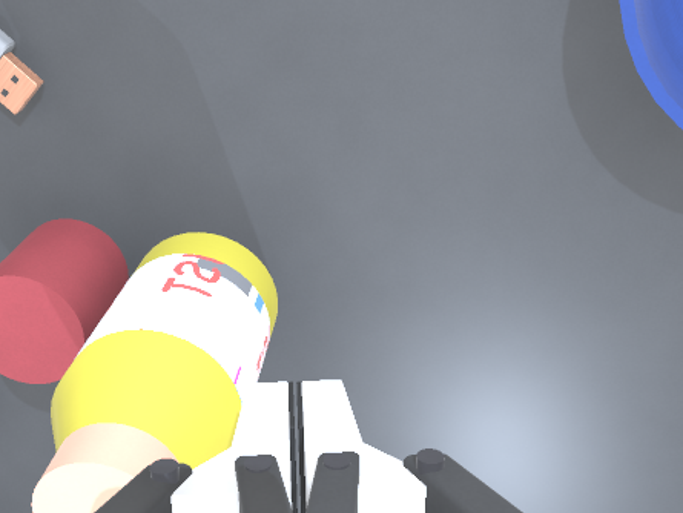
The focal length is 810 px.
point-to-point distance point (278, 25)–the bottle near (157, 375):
10cm
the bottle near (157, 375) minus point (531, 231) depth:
-5cm
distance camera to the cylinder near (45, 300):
21cm
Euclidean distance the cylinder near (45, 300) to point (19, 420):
9cm
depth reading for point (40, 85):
22cm
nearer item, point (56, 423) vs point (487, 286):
point (56, 423)
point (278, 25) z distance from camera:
21cm
